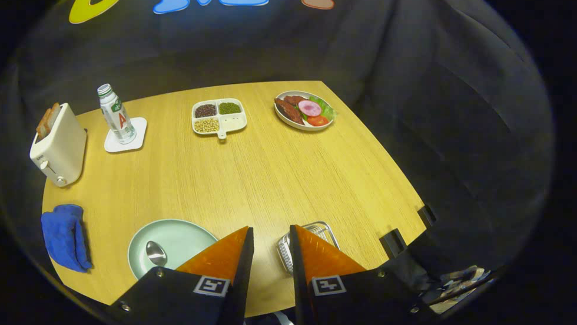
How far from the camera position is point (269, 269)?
12.10 inches

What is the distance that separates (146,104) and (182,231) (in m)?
0.51

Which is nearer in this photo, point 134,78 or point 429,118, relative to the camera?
point 134,78

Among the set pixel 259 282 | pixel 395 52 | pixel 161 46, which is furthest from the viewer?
pixel 395 52

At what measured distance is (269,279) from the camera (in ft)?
0.95

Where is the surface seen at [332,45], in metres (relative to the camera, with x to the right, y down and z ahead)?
(0.183, -0.512, 0.587)

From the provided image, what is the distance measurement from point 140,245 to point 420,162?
0.97 meters

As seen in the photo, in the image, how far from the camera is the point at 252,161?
46.1 centimetres

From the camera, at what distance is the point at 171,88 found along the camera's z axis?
513mm

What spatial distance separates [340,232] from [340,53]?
0.73 metres

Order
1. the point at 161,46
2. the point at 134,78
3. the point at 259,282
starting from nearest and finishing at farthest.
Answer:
the point at 259,282 → the point at 161,46 → the point at 134,78

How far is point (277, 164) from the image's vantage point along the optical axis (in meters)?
0.47

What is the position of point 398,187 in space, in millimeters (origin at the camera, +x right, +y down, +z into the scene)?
(333, 91, 502)

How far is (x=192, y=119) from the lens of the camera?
0.47 meters

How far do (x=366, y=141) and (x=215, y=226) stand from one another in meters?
0.55

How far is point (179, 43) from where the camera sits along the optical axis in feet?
1.25

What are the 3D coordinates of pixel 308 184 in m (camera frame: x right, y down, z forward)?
(0.049, 0.061, 0.455)

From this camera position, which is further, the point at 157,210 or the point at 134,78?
the point at 134,78

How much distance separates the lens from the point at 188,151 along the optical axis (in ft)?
1.40

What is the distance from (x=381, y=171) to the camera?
53.3 cm

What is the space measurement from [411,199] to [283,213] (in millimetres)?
394

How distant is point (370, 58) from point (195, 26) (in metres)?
0.71

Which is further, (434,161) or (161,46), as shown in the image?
(434,161)
